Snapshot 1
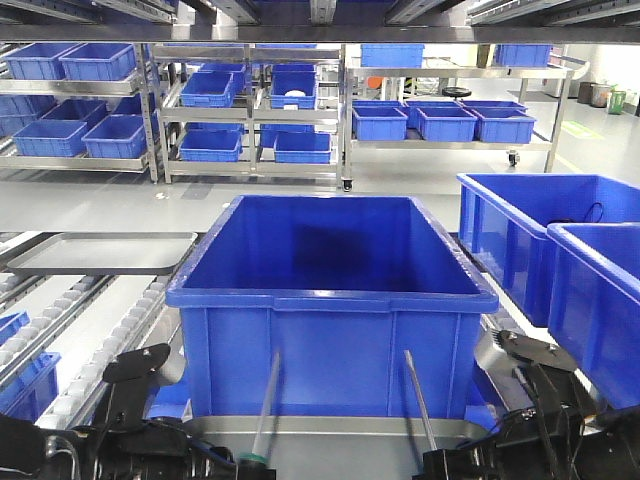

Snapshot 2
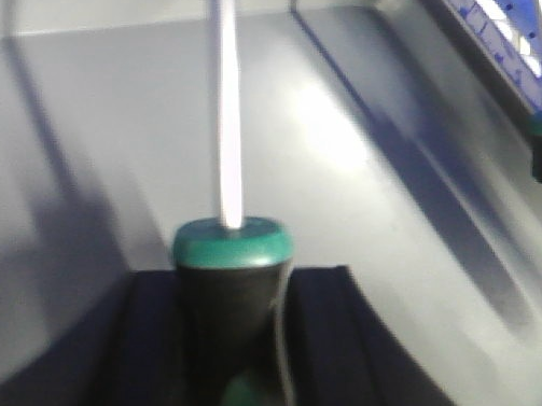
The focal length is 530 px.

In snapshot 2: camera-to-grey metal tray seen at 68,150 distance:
184 mm
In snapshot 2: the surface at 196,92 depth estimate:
227 mm
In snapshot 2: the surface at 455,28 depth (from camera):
349 mm
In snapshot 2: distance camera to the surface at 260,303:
97 mm
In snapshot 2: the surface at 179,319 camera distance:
95 mm
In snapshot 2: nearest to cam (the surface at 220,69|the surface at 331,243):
The surface at 220,69
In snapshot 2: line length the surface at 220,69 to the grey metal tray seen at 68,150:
101 mm
